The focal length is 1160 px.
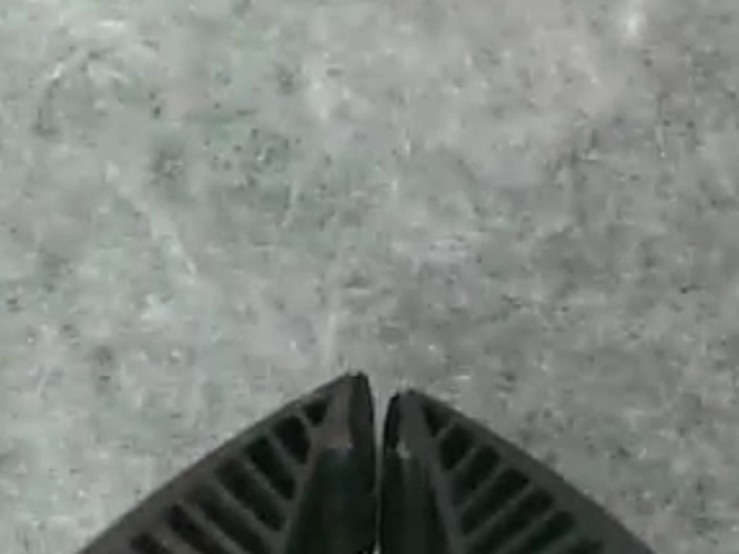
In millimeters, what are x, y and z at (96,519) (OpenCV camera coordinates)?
(-33, 29, 147)

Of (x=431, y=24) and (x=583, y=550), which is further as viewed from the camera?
(x=431, y=24)

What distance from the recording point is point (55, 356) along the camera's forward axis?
150mm

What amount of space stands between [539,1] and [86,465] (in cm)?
8.4

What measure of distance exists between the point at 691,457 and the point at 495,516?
4.9 centimetres

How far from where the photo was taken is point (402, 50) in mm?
155

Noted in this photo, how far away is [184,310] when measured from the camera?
0.493 feet

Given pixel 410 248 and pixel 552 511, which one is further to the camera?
pixel 410 248

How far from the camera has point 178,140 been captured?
15.4 centimetres

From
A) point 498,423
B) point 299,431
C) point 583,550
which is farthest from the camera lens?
point 498,423

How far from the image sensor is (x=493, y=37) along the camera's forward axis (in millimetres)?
155

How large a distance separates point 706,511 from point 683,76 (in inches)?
2.27

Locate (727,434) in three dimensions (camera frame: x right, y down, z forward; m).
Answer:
(0.046, 0.020, 0.146)

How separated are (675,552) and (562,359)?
0.028 m

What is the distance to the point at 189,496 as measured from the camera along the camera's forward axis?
4.26 inches

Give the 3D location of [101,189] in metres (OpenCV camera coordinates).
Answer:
(-0.034, -0.011, 0.153)

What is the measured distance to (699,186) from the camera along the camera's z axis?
151mm

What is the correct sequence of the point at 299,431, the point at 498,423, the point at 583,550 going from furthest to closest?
the point at 498,423, the point at 299,431, the point at 583,550

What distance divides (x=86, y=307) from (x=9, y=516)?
27 mm

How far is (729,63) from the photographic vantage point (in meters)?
0.154

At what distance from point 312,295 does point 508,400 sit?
28 mm

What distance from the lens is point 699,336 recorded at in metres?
0.148
